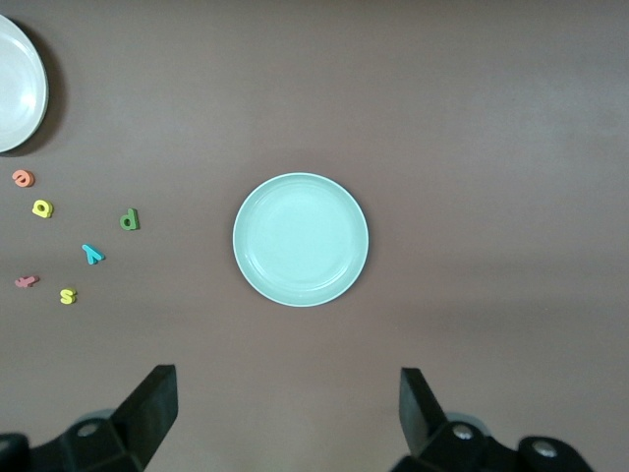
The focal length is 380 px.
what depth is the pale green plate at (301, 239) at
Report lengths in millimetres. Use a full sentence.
Measured from the camera, the pale green plate at (301, 239) is 572 millimetres away.

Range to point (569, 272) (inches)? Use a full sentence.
Point (569, 272) sits 22.2 inches from the camera.

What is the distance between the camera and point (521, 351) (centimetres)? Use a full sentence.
The camera sees point (521, 351) at a depth of 58.8 centimetres.

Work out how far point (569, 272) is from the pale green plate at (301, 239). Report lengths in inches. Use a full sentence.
Measured point to point, point (569, 272) and the pale green plate at (301, 239) are 16.0 inches apart.

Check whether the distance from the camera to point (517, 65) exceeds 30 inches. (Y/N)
N.

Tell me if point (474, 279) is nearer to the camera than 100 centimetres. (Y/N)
Y.

